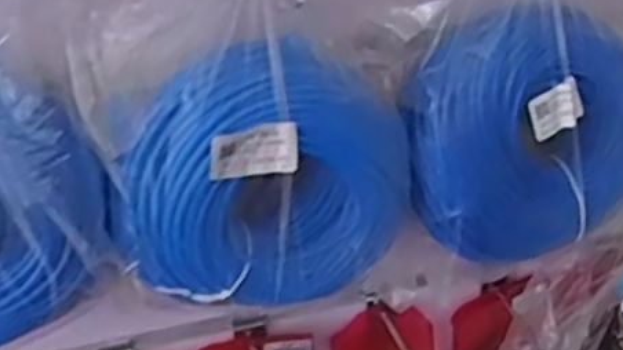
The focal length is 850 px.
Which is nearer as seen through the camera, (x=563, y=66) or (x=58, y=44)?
(x=58, y=44)

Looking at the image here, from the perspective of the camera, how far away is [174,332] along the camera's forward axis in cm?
64.0

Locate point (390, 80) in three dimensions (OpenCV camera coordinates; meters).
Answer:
(0.051, -0.060, 0.551)

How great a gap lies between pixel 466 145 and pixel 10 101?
256mm

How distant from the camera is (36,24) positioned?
1.507 ft

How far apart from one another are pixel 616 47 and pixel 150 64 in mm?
290

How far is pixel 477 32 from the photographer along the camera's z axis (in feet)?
1.711

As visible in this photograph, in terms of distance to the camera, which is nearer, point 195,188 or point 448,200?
point 195,188

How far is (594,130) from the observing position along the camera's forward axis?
561mm

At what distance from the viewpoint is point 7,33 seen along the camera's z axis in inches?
17.71

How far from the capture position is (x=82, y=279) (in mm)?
507

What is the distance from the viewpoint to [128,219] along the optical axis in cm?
49.3

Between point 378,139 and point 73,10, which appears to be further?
point 378,139

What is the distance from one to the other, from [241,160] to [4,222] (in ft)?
0.410

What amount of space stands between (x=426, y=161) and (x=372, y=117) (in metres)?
0.053

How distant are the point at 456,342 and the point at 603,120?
23.8cm

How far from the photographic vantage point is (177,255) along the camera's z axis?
1.670ft

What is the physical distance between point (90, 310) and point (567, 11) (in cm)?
38.3

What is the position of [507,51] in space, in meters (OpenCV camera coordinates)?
(0.122, -0.077, 0.525)

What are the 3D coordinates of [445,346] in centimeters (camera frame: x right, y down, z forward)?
(11.2, 14.3, 70.2)

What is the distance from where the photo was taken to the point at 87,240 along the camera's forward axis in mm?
489
